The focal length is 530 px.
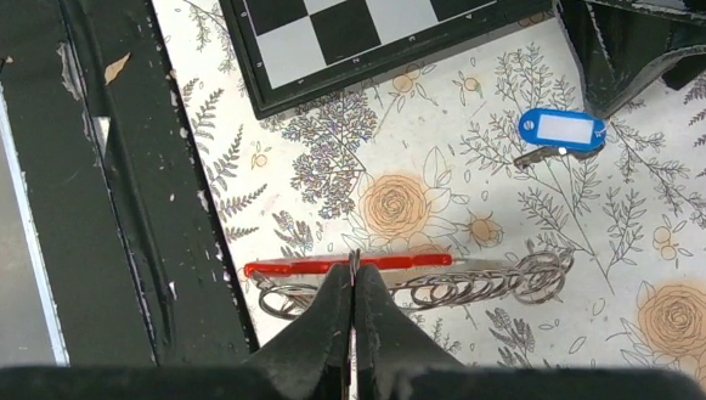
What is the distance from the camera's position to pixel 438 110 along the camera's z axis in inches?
12.83

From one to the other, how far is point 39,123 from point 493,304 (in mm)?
326

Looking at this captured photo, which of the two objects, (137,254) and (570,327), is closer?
(570,327)

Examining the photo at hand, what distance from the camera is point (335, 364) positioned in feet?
0.258

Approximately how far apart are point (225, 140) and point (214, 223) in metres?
0.054

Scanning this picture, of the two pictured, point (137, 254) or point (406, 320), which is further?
point (137, 254)

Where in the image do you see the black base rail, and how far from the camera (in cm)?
(117, 156), 35.4 cm

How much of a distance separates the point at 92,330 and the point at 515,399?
0.361m

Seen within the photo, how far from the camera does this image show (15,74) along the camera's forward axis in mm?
373

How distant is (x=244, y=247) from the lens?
0.333 m

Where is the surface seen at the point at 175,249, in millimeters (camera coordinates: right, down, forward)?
(-114, 32, 339)

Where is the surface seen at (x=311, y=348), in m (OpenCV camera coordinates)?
(-0.007, 0.024, 0.085)

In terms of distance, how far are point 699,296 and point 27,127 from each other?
440mm

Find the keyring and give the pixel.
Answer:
(481, 281)

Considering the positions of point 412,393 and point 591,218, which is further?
point 591,218

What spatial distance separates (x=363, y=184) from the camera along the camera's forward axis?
12.86 inches

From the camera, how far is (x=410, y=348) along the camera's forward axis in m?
0.085

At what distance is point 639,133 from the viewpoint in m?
0.305

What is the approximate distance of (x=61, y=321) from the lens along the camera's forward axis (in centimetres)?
34.2
